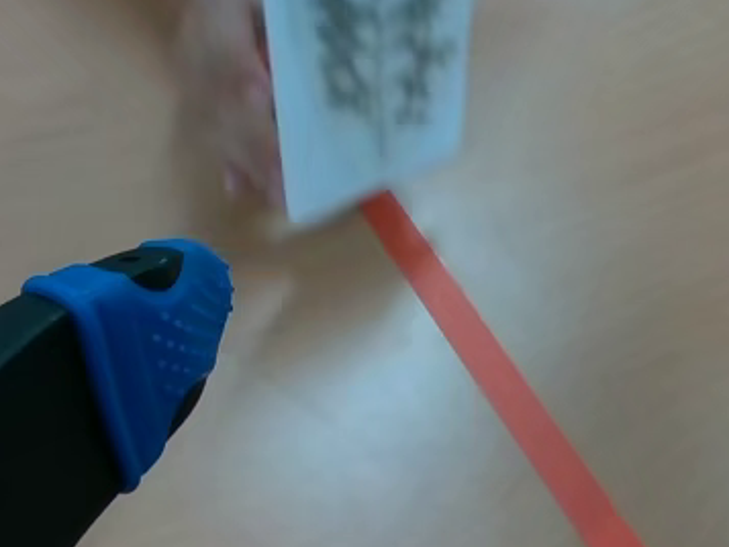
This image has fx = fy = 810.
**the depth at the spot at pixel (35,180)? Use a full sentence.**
The spot at pixel (35,180) lies at roughly 39cm from the camera.

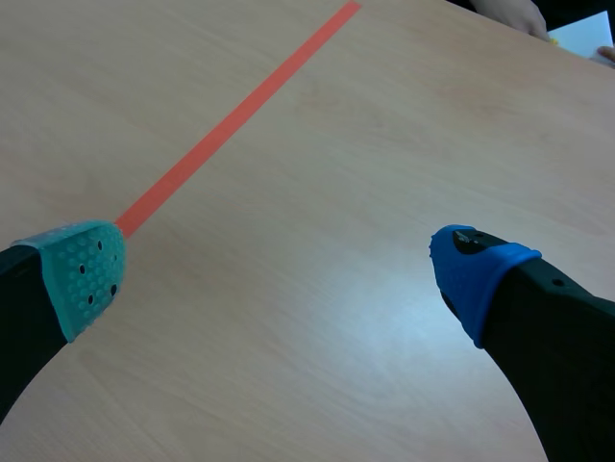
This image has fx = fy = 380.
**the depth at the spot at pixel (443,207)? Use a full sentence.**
The spot at pixel (443,207) lies at roughly 37cm from the camera.

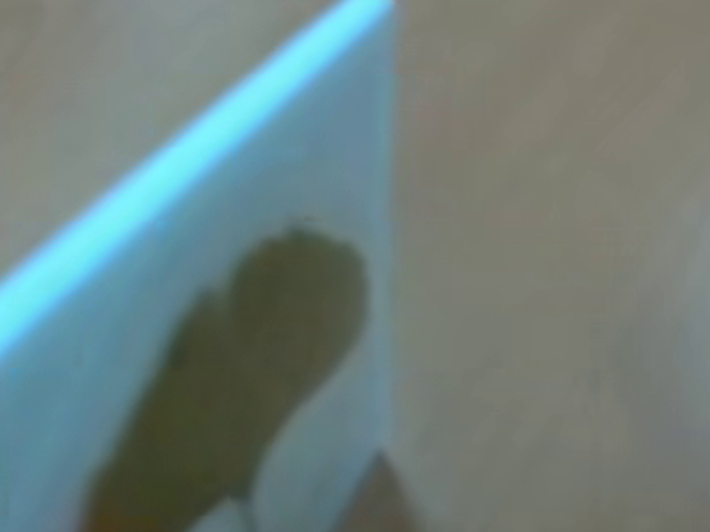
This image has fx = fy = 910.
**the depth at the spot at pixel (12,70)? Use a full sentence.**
The spot at pixel (12,70) lies at roughly 25cm from the camera.

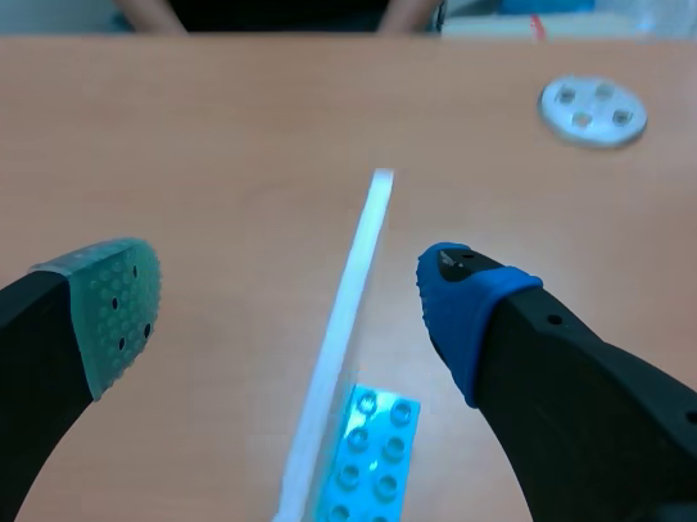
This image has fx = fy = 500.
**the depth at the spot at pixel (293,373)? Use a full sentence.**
The spot at pixel (293,373) lies at roughly 26cm from the camera.

